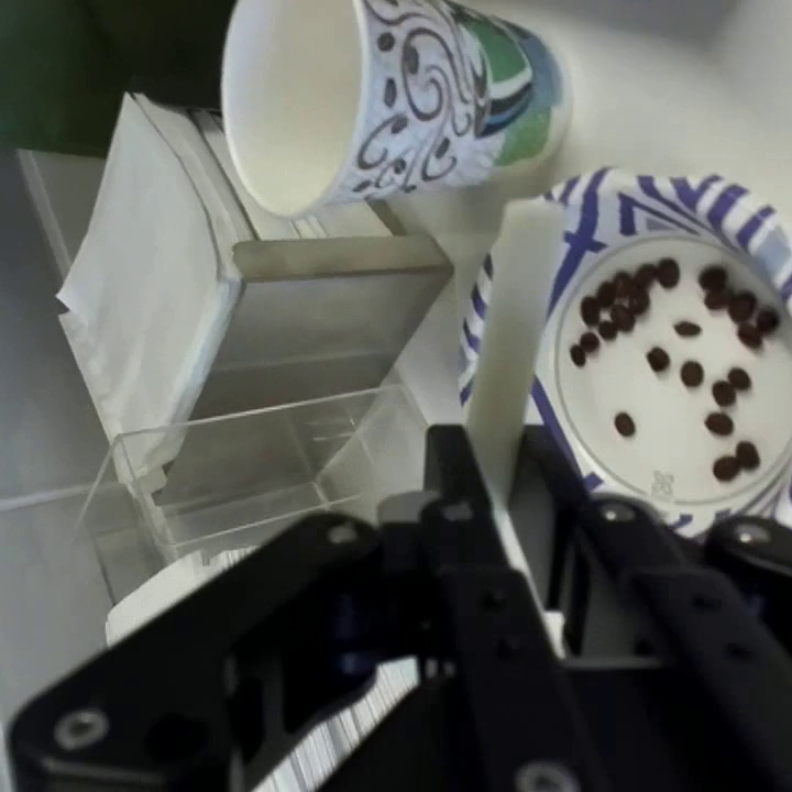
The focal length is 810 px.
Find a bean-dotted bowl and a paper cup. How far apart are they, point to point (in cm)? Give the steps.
Bean-dotted bowl: at (635, 221), depth ≈ 28.3 cm
Paper cup: at (391, 95), depth ≈ 25.4 cm
Difference in the image plane ≈ 9.4 cm
Depth difference = 28.3 - 25.4 = 2.9 cm
Distance = √(difference in the image plane² + depth difference²) = √(9.4² + 2.9²) = 9.8 cm
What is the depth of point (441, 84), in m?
0.268
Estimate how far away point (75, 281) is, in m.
0.440
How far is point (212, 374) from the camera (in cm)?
36.0
